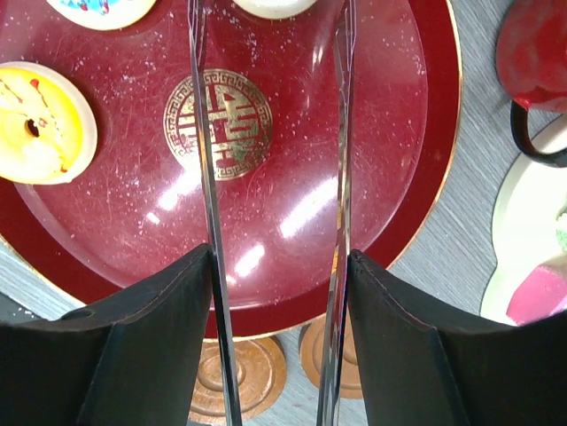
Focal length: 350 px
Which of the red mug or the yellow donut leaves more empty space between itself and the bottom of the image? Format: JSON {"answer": "the red mug"}
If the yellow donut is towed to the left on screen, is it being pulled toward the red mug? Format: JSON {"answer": "no"}
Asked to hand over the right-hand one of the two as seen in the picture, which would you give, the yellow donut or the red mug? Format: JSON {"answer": "the red mug"}
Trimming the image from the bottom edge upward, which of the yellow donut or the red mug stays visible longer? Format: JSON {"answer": "the red mug"}
